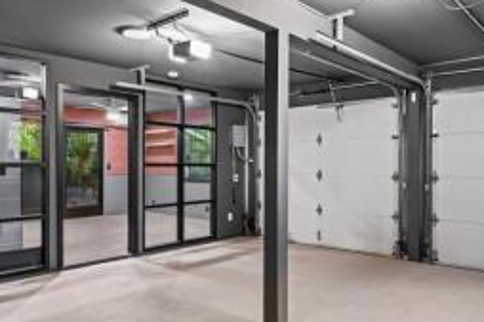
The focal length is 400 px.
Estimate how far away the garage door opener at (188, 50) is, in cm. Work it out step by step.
Edge pixels: (169, 52), (212, 48)
True span ≈ 39.6 cm
Span in the image = √((212 - 169)² + (52 - 48)²) = 43 px
Distance from the camera = focal length · true span / span in the image = 400 · 39.6 / 43 = 368.4 cm
